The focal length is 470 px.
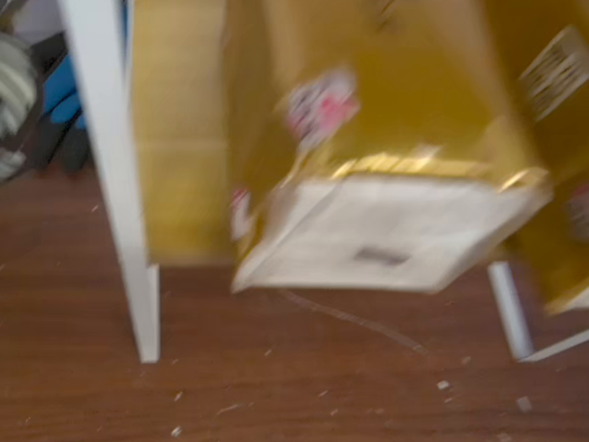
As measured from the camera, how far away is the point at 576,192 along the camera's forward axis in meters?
0.213

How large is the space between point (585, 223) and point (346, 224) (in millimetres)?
99

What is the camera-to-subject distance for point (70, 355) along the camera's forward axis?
0.315 meters

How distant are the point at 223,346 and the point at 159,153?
0.177 metres

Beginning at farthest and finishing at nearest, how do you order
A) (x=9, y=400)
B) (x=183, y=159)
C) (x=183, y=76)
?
(x=9, y=400), (x=183, y=76), (x=183, y=159)

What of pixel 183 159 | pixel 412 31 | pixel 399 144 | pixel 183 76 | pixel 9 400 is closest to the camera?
pixel 399 144

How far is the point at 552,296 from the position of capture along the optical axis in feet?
0.720

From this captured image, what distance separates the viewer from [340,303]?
39.4 cm

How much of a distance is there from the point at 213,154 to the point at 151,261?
5.9cm

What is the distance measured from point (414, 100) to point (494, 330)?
1.021ft

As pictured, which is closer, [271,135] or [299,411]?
[271,135]

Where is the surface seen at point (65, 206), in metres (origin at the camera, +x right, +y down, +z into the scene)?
(-0.195, -0.013, 0.369)

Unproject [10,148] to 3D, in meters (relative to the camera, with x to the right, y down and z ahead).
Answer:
(-0.109, -0.027, 0.163)

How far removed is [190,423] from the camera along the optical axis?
31.9cm

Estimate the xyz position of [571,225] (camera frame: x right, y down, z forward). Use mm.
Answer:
(98, 3, 215)

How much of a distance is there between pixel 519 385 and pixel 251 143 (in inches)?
12.65

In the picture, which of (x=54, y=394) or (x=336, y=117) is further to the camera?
(x=54, y=394)

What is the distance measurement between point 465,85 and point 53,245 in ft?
1.022

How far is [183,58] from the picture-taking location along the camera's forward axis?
251mm

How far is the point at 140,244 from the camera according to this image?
17.8 centimetres

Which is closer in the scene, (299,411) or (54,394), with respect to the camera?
(54,394)

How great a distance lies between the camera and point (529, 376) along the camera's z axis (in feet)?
1.345

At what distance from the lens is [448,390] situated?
0.387 m
